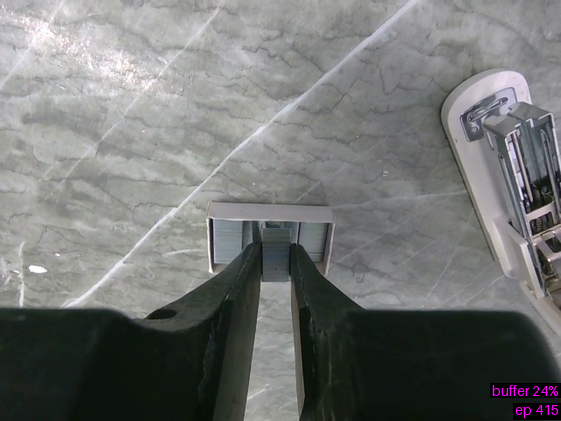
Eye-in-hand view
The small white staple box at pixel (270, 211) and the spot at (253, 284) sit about 3.9 cm from each other.
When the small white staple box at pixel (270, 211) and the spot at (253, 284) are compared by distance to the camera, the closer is the spot at (253, 284).
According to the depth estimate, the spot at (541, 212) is 13.0 cm from the camera.
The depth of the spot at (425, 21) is 11.8 cm.
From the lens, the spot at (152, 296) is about 17.9 cm away.
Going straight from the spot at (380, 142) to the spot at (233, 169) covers 6.1 cm.
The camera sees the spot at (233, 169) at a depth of 14.4 cm.
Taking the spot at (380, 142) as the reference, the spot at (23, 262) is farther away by 2.5 cm.
